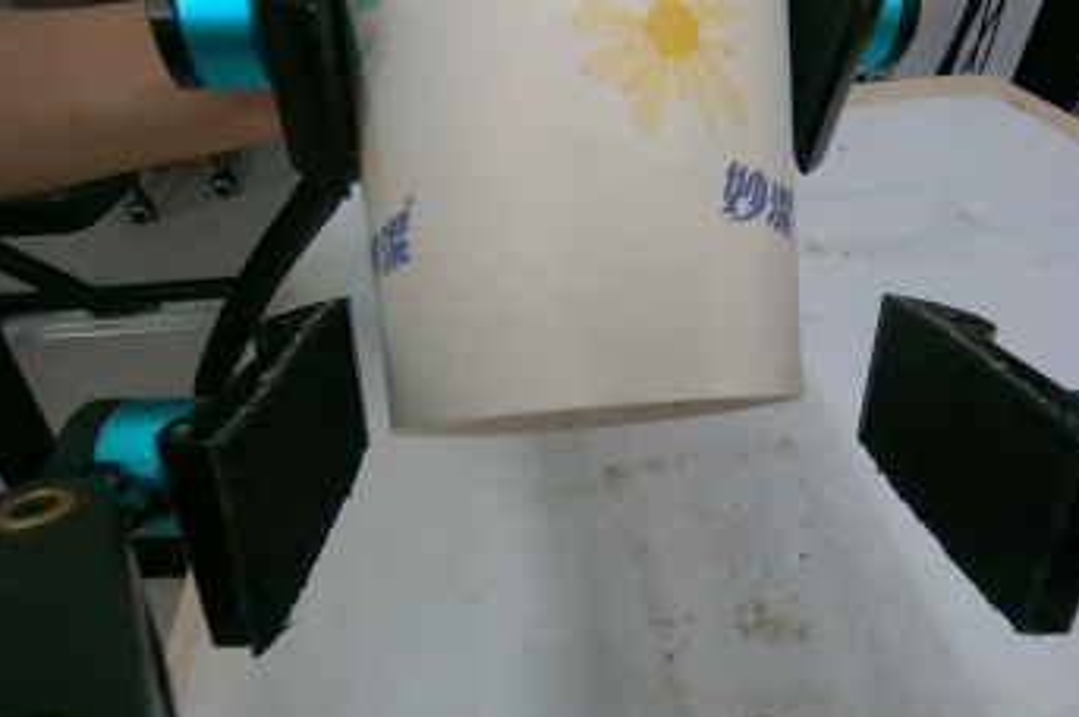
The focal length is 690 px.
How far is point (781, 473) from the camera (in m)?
0.252
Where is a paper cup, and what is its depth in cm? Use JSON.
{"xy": [580, 168], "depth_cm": 8.2}
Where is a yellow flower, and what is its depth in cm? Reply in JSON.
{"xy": [665, 55], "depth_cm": 8.2}
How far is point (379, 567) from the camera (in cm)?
22.9
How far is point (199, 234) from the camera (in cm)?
176.3
